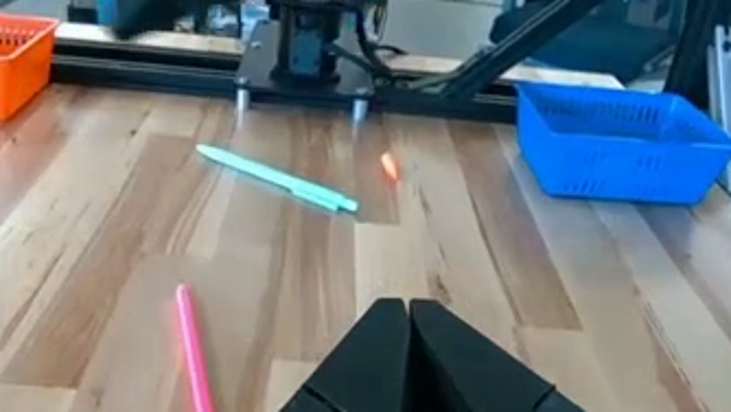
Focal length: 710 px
Which one's nearer, the surface at (375, 211) or the surface at (281, 336)? Format: JSON
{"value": "surface at (281, 336)"}
i need the depth for the surface at (484, 185)
Answer in inches. Format: JSON
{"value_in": 22.2}
Looking at this photo, what's the depth of the surface at (644, 345) in inches? Format: JSON
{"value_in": 16.1}
I'm wondering how far the surface at (375, 211) is from the surface at (281, 336). Answer in inches. Format: JSON
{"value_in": 6.1}
